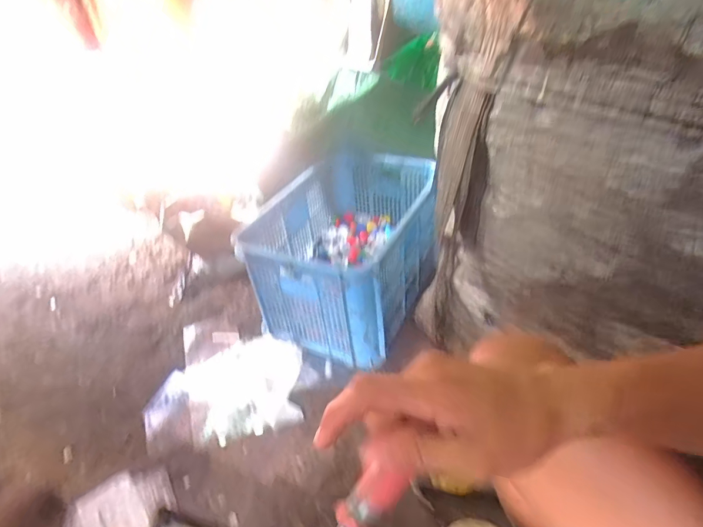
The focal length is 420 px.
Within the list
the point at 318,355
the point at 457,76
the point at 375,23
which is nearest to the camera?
the point at 457,76

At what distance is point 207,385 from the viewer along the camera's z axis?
98.6 centimetres

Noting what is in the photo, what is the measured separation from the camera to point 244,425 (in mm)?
890

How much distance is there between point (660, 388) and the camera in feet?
0.951

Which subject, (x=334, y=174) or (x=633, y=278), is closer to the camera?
(x=633, y=278)

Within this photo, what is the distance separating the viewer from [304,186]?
1.168 m

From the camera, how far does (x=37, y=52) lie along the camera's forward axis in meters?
2.009

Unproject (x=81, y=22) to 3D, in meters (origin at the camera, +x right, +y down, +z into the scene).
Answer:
(-1.223, -1.093, 1.910)

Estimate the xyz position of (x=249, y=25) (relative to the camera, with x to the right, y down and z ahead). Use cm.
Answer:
(-42.0, -98.0, 173.8)

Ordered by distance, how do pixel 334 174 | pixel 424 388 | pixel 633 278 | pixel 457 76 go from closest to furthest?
pixel 424 388 → pixel 633 278 → pixel 457 76 → pixel 334 174

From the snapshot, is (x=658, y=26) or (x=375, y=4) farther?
(x=375, y=4)

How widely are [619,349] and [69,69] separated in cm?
258.2

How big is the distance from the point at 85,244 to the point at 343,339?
1.043m

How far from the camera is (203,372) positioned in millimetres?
1019

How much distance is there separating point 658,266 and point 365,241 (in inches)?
32.42

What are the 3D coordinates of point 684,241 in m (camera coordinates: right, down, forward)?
(0.347, -0.023, 0.439)

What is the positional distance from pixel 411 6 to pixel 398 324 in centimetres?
185.2

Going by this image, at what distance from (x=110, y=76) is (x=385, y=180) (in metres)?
1.804

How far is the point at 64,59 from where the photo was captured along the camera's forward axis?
205.7 centimetres

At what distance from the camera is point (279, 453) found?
85.7 centimetres

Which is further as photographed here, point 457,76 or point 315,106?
point 315,106

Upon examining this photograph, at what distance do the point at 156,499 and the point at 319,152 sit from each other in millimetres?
964

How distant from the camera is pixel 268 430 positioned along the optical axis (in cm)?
89.0
